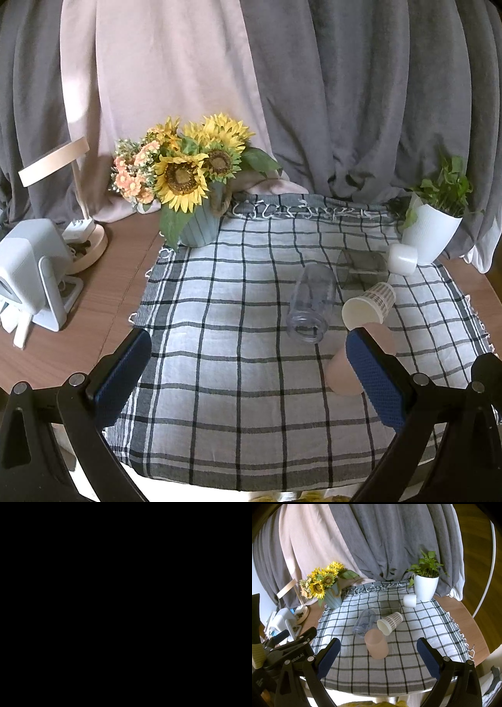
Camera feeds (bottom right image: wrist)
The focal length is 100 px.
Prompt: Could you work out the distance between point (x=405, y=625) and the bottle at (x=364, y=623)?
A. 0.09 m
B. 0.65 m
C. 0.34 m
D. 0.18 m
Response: D

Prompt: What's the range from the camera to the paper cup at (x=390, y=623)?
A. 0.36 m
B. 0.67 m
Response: A

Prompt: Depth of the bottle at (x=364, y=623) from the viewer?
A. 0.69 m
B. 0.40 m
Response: B

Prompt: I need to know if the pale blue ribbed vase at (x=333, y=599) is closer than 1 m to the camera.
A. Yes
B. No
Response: A

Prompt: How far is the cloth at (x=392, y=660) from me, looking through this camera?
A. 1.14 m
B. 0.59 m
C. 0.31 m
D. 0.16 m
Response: C

